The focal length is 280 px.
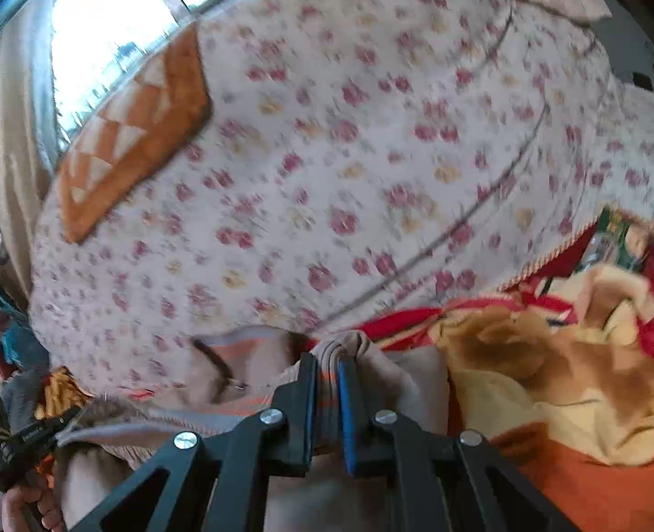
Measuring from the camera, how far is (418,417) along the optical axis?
0.100 meters

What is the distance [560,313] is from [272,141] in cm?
34.1

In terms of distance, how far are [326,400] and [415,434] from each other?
4.0 cm

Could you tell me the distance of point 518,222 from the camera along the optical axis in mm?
237

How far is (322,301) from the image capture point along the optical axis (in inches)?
11.01

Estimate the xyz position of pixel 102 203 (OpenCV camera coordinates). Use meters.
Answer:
(-0.369, -0.115, 0.337)

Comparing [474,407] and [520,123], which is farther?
[520,123]

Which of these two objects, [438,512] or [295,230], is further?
[295,230]

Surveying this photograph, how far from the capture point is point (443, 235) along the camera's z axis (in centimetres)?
25.1

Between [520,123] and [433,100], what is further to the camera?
[433,100]

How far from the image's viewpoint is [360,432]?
6.8 centimetres

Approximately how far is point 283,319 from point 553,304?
0.844 ft

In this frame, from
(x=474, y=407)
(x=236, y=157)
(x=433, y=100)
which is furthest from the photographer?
(x=236, y=157)

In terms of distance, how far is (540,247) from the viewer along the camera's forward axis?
0.774ft

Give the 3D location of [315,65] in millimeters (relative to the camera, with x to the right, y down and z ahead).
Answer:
(-13, -248, 274)

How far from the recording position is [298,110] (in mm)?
297

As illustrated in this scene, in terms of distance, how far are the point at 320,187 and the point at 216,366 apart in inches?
9.07

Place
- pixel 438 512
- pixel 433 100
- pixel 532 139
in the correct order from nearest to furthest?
pixel 438 512 → pixel 532 139 → pixel 433 100

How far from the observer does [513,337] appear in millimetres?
160

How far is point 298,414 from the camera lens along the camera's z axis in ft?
0.250

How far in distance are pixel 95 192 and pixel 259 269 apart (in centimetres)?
34.8

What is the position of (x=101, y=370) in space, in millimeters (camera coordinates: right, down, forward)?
(-453, 196, 385)

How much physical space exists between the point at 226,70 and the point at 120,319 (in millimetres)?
413
